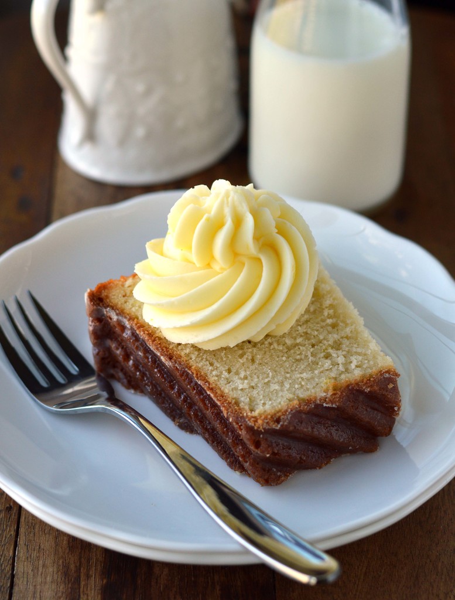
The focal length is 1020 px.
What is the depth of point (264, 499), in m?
0.292
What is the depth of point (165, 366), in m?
0.316
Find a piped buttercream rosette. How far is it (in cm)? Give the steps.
Position in the image: (228, 268)
Edge pixels: (143, 309), (308, 228)
Span in pixels = √((308 − 143)² + (309 − 228)²) = 184 px
Actual span ≈ 5.6 cm
Depth = focal length × actual span ÷ span in pixels = 1020 × 5.6 ÷ 184 = 31.0 cm
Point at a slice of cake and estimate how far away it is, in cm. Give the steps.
Position in the image: (260, 372)
Edge pixels: (119, 278), (387, 434)
Span in pixels = √((387 − 119)² + (434 − 278)²) = 310 px
Actual span ≈ 9.4 cm
Depth = focal length × actual span ÷ span in pixels = 1020 × 9.4 ÷ 310 = 30.9 cm
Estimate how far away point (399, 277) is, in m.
0.352
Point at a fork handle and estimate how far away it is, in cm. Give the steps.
Position in the image: (235, 507)
Edge pixels: (98, 383), (328, 581)
Span in pixels = √((328 − 98)² + (581 − 383)²) = 303 px
Actual span ≈ 8.1 cm
Depth = focal length × actual span ÷ span in pixels = 1020 × 8.1 ÷ 303 = 27.3 cm
